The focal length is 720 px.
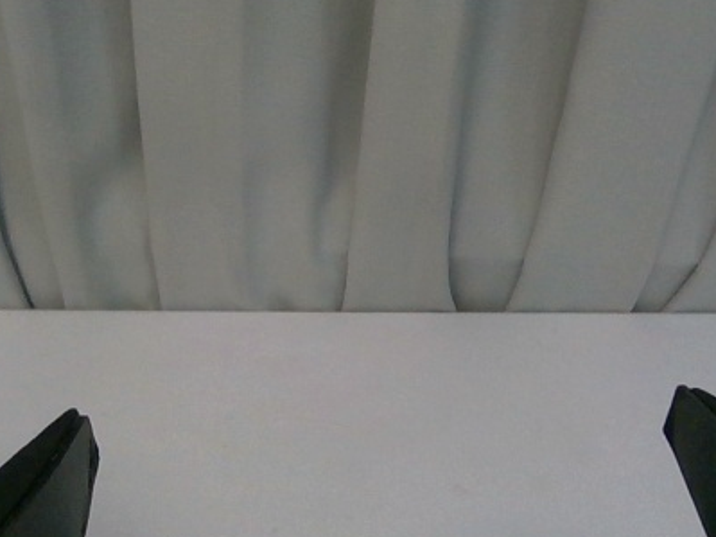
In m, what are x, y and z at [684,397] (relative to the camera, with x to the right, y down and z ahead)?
(0.044, 0.017, 0.101)

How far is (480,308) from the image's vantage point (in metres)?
0.57

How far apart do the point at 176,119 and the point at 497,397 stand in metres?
0.28

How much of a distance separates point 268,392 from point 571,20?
1.004 ft

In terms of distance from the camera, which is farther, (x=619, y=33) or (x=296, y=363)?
(x=296, y=363)

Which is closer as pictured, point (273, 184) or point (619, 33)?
point (619, 33)

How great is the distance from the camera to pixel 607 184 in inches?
19.04

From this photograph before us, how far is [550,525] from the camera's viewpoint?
1.304ft

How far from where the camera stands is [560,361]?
0.52 metres

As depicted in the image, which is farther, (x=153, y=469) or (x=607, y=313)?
(x=607, y=313)

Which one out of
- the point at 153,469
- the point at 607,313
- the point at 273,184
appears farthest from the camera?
the point at 607,313

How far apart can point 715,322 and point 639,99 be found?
21.4cm

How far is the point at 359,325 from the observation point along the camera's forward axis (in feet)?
1.80

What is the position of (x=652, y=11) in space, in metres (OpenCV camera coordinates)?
(0.165, -0.145, 0.414)

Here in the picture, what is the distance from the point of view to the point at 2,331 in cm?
52.4

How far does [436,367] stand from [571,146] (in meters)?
0.17

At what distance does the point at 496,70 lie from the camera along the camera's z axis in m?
0.46

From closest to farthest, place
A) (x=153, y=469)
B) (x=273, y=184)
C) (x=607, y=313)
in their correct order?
(x=153, y=469) → (x=273, y=184) → (x=607, y=313)

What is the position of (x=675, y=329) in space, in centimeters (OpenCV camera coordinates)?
(23.7, 4.6, 55.7)

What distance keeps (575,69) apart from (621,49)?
0.03 meters

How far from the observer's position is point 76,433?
3.72 inches

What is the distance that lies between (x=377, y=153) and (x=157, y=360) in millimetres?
214

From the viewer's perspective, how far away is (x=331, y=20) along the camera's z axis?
42.7 cm
